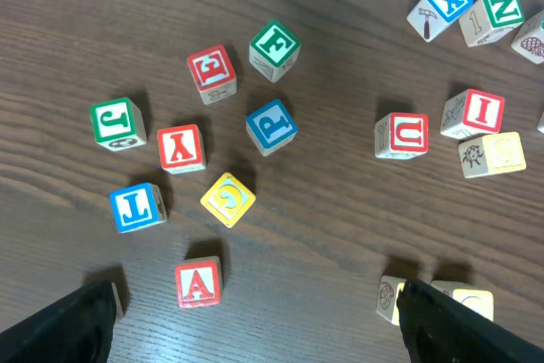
If the gripper moved a little to the right in this view, would it get closer to the yellow cube at (492, 156)?
a. yes b. no
Answer: a
After rotating the image 360 degrees, does the yellow cube at (492, 156) appear to the left of the block at (275, 45)?
a. no b. yes
Answer: a
Which is nearer to bumping into the top border of the picture: the block at (275, 45) or the yellow cube at (492, 156)?
a. the block b. the yellow cube
Answer: a
